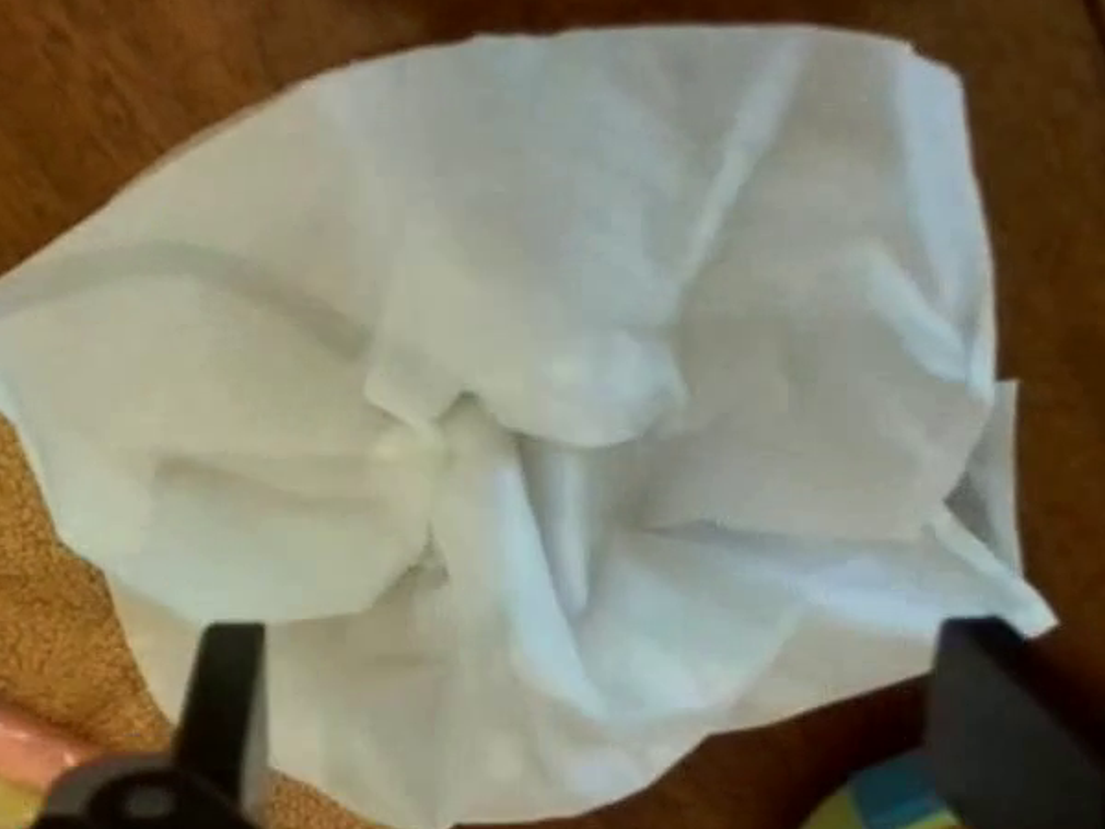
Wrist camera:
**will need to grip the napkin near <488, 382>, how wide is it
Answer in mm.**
about 145mm

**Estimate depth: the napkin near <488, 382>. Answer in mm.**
about 201mm

